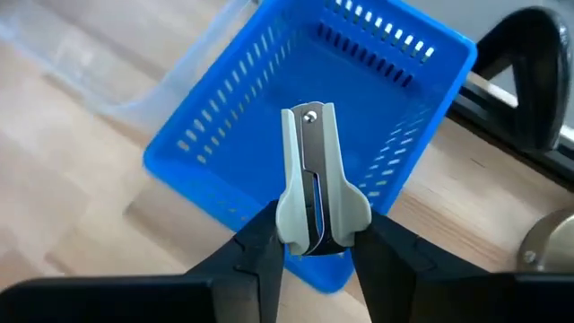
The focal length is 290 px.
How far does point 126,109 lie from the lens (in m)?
0.206

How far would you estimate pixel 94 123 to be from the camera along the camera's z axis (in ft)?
0.669

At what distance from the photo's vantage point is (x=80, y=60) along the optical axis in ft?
0.701

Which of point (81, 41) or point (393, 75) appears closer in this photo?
point (393, 75)

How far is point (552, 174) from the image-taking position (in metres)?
0.193

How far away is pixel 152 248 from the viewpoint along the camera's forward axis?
7.38 inches

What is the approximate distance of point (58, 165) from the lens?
0.647ft

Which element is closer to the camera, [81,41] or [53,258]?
[53,258]

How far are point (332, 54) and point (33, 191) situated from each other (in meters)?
0.226

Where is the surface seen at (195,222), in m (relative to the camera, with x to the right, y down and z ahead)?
(-0.064, 0.040, 0.191)

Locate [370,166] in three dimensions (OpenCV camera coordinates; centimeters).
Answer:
(5.1, 0.3, 19.0)

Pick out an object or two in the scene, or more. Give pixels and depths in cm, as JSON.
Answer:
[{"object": "blue basket", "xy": [260, 135], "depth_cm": 20.0}, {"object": "grey staple remover", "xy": [310, 175], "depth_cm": 10.1}]

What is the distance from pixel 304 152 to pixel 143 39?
188 mm

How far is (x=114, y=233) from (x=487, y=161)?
10.16 inches

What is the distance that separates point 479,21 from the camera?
239mm

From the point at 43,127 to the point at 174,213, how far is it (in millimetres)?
114

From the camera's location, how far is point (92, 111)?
0.206 meters
